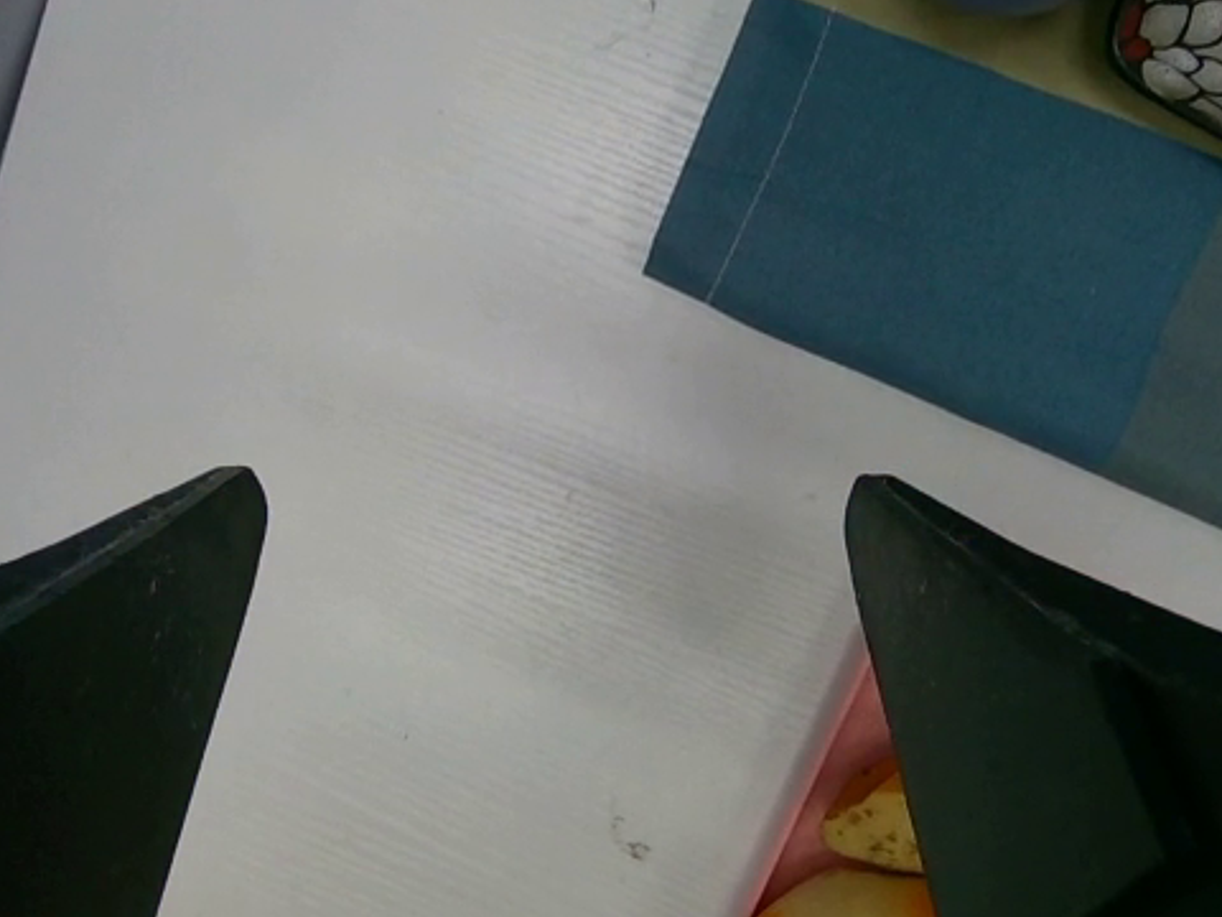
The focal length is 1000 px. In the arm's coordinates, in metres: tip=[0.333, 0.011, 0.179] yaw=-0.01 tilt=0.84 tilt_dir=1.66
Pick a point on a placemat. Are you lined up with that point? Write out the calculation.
Placemat: at (925, 194)
Where the gripper would land if it went straight down: (634, 406)
Error right in the image ≈ 0.085 m
Error up in the image ≈ 0.064 m
Image right, in the arm's axes = (cos(yaw), sin(yaw)) = (cos(-0.01), sin(-0.01)) = (1.000, -0.010)
Image up, in the arm's axes = (-sin(yaw), cos(yaw)) = (0.010, 1.000)
Move = error right × image right + error up × image up = 0.085 × (1.000, -0.010) + 0.064 × (0.010, 1.000) = (0.086, 0.063) m
New position = tip + move = (0.333, 0.011) + (0.086, 0.063) = (0.419, 0.074) m
Length of the move = √(0.086² + 0.063²) = 0.107 m
Lined up (within 0.02 m)? 0.107 ≥ 0.02, so no
